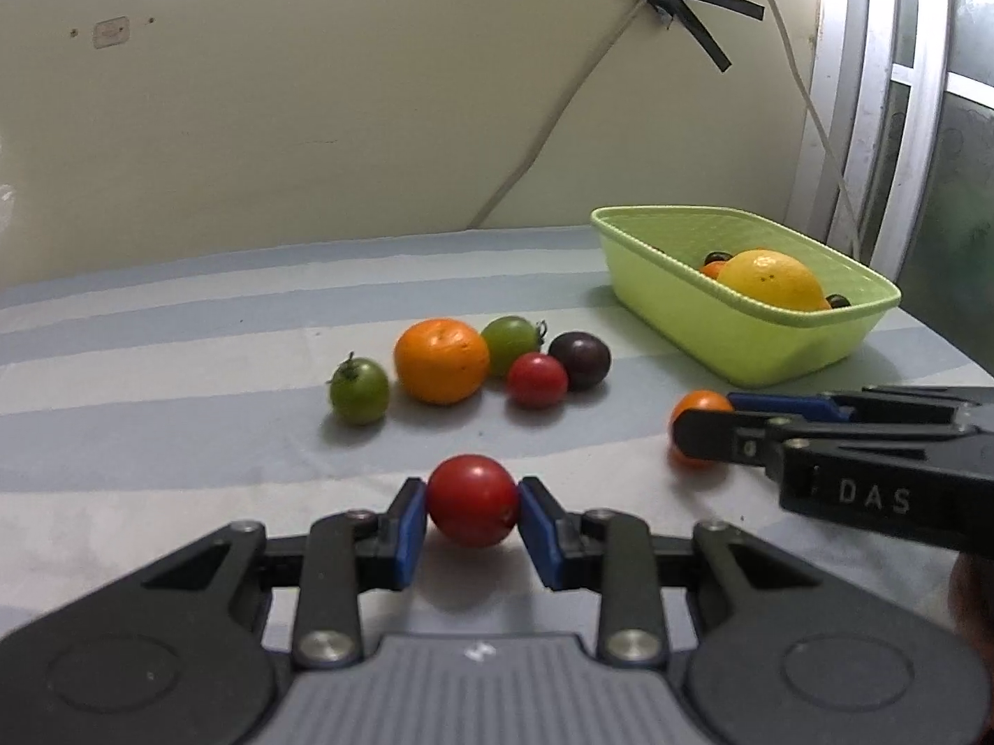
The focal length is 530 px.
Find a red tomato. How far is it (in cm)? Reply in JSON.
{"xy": [472, 499], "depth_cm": 13.9}
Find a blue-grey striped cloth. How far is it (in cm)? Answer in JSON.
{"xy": [119, 414], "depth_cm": 21.1}
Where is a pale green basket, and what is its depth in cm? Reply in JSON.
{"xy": [747, 341], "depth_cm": 23.1}
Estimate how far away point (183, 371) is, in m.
0.247
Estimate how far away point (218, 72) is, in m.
0.342
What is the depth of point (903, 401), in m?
0.148
